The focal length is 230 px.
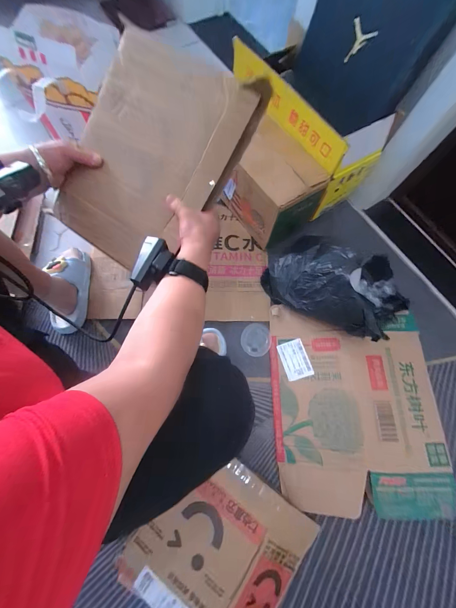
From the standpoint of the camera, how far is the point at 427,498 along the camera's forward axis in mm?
499

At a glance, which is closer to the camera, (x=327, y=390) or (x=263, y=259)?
(x=327, y=390)

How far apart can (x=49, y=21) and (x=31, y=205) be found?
49.3 cm

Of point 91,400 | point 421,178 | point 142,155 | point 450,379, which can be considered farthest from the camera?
point 421,178

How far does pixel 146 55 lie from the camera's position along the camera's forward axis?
1.125 feet

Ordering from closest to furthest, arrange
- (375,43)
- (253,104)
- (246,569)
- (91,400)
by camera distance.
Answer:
(91,400)
(253,104)
(246,569)
(375,43)

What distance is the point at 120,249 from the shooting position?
394 millimetres

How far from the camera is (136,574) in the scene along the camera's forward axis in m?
0.456

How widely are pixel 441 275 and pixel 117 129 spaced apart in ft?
3.452

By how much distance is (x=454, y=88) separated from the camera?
49.1 centimetres

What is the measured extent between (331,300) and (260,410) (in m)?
0.346

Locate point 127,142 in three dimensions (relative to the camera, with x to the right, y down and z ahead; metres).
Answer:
(-0.160, -0.258, 0.367)

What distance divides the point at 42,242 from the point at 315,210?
0.860m

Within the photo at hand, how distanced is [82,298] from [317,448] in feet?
2.469

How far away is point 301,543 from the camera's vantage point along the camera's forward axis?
0.516m

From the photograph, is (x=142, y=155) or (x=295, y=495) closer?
(x=142, y=155)

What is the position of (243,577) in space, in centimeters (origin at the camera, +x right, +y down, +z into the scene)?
(3.1, 54.9, 46.2)

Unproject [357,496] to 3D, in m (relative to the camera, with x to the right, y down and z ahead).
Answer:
(0.286, 0.425, 0.508)

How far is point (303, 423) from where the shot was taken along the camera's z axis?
581 mm

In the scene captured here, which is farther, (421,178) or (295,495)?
(421,178)

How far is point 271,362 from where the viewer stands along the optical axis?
2.121 ft

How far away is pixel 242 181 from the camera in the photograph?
0.714 metres

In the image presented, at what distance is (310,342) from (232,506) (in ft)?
1.373
